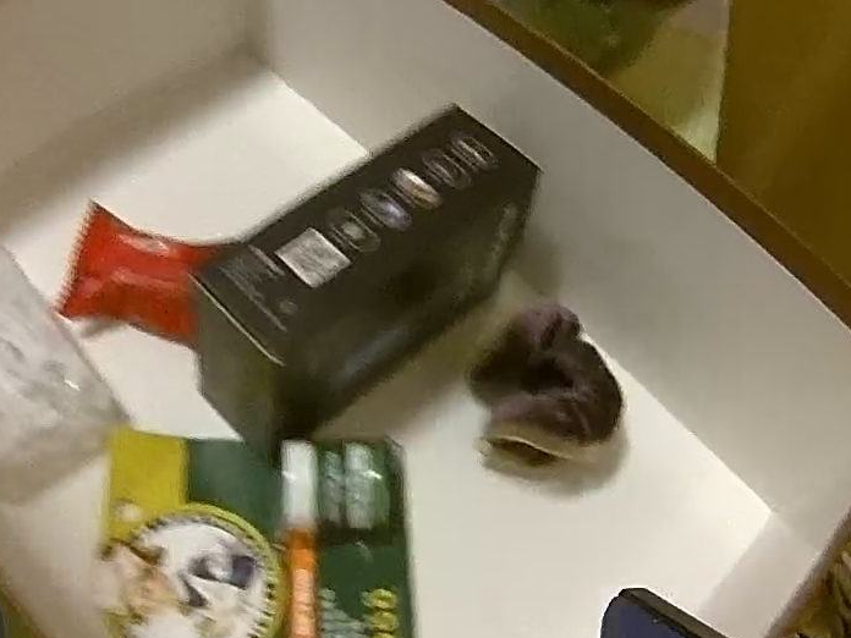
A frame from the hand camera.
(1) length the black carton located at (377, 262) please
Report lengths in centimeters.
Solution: 14.1
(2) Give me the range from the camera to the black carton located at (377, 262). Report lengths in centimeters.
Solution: 28.6
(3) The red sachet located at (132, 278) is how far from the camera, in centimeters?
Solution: 34.4
